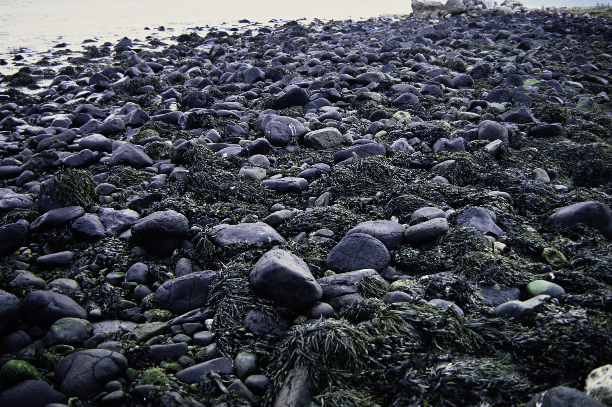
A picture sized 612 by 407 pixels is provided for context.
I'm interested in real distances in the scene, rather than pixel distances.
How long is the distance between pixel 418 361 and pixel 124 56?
15.0 meters

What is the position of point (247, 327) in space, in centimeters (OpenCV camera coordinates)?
(-42, 89, 262)

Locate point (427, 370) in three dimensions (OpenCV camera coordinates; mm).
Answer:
(701, 958, 2092)

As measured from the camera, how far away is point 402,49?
1213 centimetres

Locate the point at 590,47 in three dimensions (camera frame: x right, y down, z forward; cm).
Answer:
(980, -537, 1252)

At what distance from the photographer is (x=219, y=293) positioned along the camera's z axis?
2.86 metres

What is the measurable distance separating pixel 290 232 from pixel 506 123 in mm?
4648

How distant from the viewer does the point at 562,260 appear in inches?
121

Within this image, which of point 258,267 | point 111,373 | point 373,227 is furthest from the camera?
point 373,227

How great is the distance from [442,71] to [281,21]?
1604 centimetres

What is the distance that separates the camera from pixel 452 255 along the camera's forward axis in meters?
3.13

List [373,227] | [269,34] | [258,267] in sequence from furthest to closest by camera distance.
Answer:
[269,34] > [373,227] > [258,267]

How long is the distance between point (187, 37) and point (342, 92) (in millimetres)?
11305

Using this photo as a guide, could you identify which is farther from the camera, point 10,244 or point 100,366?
point 10,244

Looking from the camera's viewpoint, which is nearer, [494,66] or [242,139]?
[242,139]

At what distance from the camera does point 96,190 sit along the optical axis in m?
4.58

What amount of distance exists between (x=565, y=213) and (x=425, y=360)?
8.18 feet

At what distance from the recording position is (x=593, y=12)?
70.9 ft

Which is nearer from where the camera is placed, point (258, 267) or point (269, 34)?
point (258, 267)

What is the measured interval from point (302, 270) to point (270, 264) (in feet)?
0.79

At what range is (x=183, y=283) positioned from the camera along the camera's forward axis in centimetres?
300

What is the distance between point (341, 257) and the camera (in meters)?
3.19

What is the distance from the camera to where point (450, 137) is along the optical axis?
5598 mm
